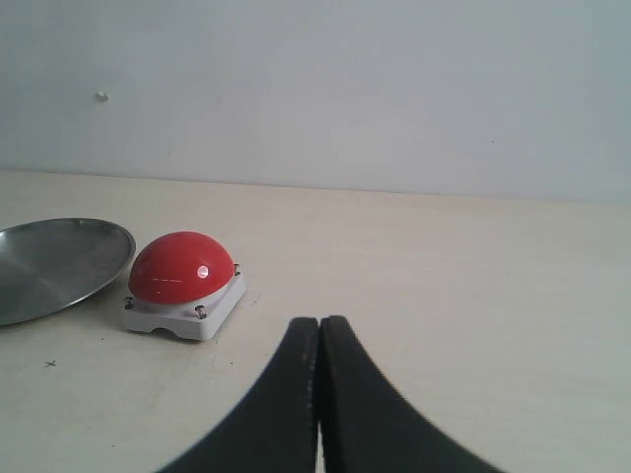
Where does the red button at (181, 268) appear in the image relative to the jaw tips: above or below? above
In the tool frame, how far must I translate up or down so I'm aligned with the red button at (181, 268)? 10.9 centimeters down
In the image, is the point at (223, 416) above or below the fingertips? below
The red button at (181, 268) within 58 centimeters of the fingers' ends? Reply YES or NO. YES
